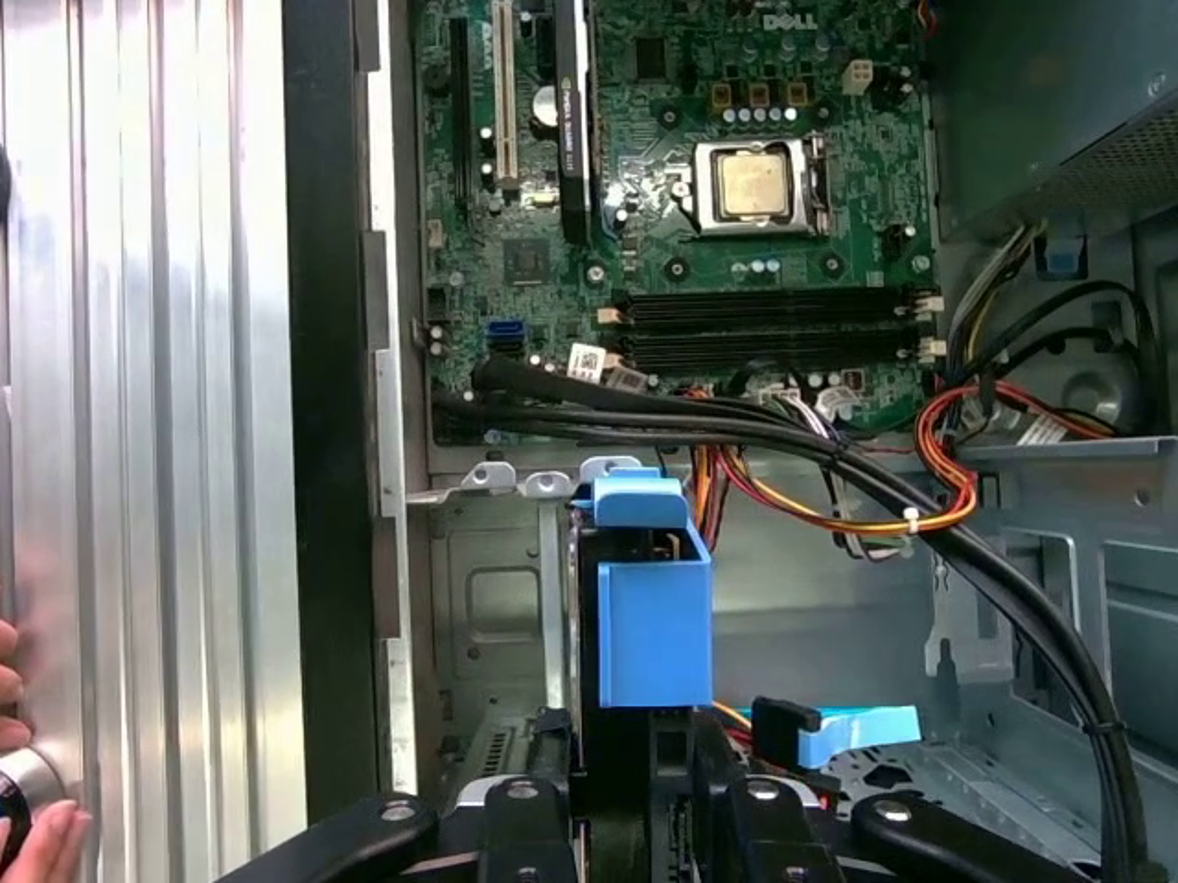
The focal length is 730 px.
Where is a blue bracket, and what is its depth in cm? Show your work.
Pixel: (652, 602)
Edge pixels: (598, 590), (710, 585)
Apparent size = √((710 − 598)² + (590 − 585)²) = 112 px
Actual size ≈ 1.9 cm
Depth = focal length × actual size ÷ apparent size = 730 × 1.9 ÷ 112 = 12.4 cm
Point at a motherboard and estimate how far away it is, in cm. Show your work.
Pixel: (676, 188)
Edge pixels: (424, 215), (930, 215)
Apparent size = 930 − 424 = 506 px
Actual size ≈ 24.4 cm
Depth = focal length × actual size ÷ apparent size = 730 × 24.4 ÷ 506 = 35.2 cm
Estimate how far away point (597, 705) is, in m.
0.132
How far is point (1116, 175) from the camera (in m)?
0.282
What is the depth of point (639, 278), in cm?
34.4
